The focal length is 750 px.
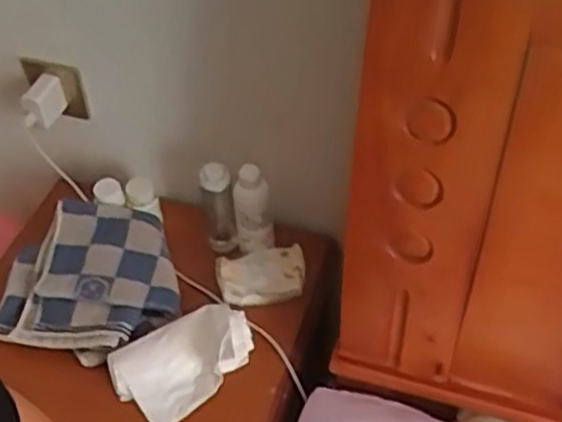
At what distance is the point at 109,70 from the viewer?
0.956 metres

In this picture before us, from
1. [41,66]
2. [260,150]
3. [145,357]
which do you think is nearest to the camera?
[145,357]

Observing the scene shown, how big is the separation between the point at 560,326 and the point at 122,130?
602mm

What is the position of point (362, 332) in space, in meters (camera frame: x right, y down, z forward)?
(0.085, 0.127, 0.786)

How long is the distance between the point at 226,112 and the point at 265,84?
0.113 meters

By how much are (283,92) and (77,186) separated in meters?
0.305

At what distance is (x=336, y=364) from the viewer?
0.833 meters

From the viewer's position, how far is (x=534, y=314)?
0.757 m

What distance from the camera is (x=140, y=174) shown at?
1.032 m

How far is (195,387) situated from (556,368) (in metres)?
0.389

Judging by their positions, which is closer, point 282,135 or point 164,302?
point 164,302

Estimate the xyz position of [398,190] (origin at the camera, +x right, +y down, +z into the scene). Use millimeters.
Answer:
(102, -18, 657)

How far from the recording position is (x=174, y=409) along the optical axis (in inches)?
33.60

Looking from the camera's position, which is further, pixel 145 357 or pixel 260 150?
pixel 260 150

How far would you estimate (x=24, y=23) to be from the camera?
945 millimetres

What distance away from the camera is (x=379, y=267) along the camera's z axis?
0.714 meters

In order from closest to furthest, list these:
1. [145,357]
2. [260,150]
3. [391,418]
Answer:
1. [391,418]
2. [145,357]
3. [260,150]

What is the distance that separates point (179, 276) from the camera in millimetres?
983

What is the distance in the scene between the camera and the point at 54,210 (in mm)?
990

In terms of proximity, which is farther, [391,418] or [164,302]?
[164,302]

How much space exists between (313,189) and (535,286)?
39.2 centimetres

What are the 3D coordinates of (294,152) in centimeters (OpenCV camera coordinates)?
(1.8, -8.1, 105.0)

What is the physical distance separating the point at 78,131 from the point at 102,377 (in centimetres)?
34.7
